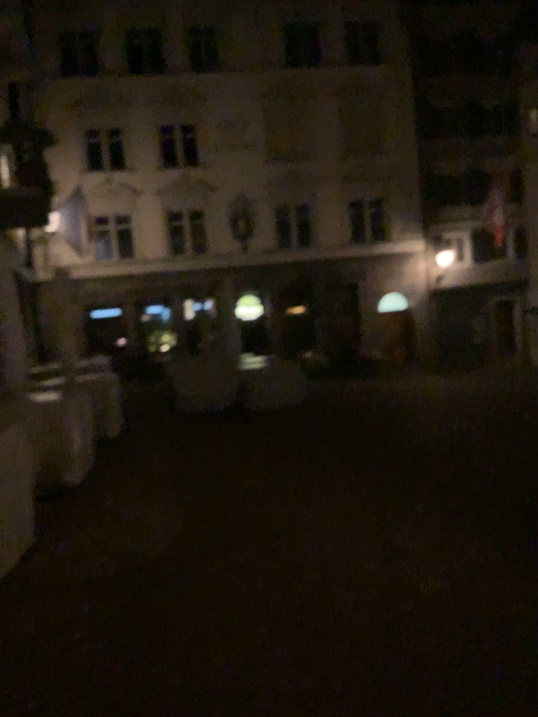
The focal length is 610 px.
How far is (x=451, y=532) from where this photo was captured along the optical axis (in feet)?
15.0

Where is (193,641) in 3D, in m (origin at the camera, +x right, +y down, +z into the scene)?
(-0.37, 1.43, 2.98)

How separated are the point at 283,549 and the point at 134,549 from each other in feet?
3.36

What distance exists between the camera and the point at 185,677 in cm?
267

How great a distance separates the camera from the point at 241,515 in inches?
192

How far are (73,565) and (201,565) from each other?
0.84m

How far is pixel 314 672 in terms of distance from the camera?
271 cm

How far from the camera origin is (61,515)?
16.2 ft

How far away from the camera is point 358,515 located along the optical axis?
193 inches

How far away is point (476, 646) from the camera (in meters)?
2.94

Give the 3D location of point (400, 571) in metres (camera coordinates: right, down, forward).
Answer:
(0.84, 1.40, 3.85)

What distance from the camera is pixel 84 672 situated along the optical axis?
2734mm

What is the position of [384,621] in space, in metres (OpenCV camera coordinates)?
(0.61, 1.42, 3.17)

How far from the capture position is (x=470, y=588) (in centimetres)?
362
